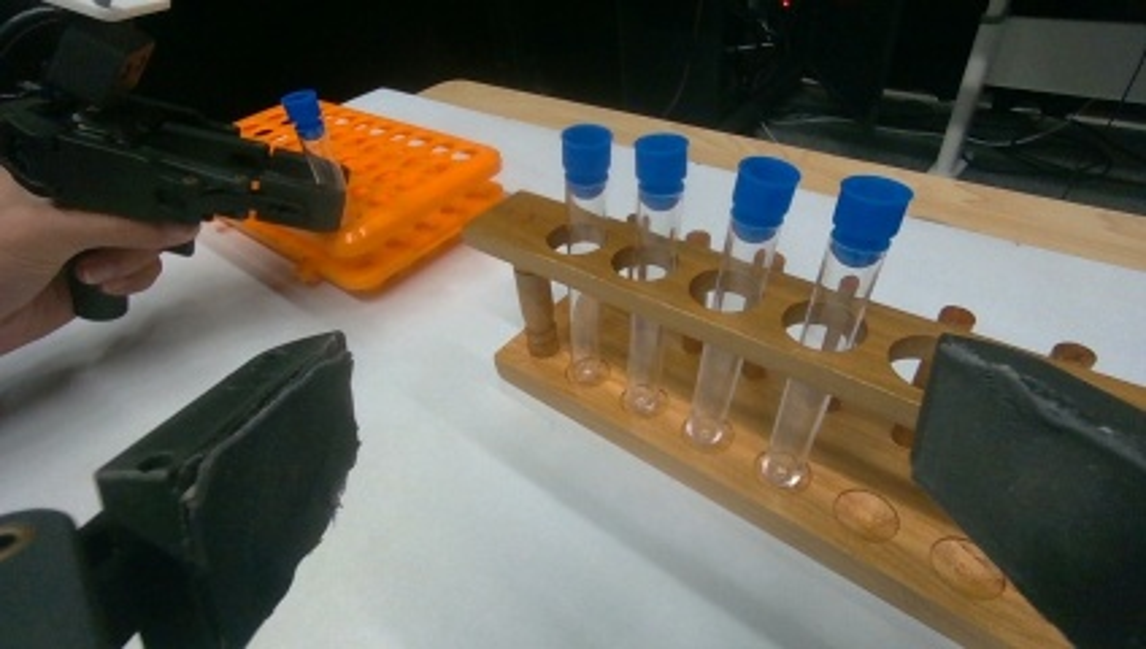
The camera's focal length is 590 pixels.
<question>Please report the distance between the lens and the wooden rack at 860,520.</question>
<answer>19.4 cm</answer>
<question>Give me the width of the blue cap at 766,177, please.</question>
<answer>1.5 cm</answer>
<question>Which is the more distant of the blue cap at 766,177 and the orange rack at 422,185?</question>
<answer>The orange rack</answer>
